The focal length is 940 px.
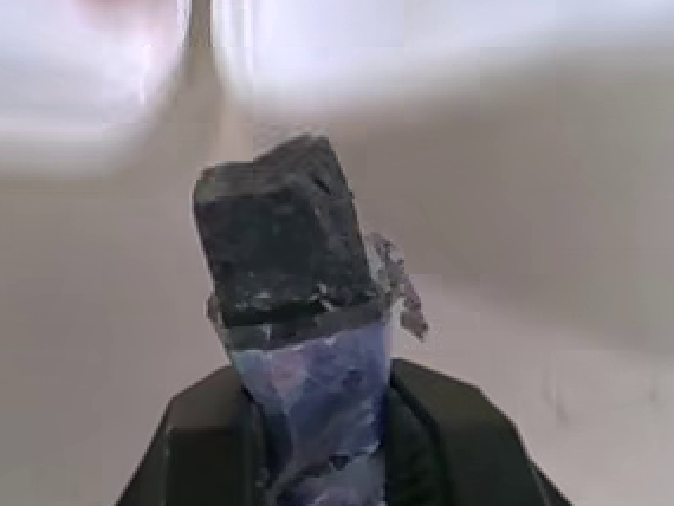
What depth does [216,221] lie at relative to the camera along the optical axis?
8.8cm

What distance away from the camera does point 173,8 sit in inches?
6.27

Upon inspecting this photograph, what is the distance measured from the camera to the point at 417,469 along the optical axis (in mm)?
80

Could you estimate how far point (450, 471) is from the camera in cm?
7.4

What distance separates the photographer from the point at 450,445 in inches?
3.06

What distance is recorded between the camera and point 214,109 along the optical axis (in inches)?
6.21

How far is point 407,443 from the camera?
0.275 ft

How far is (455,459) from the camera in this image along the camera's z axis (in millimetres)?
76

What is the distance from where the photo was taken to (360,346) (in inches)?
3.42

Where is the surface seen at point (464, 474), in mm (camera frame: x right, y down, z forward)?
(10, 18, 74)
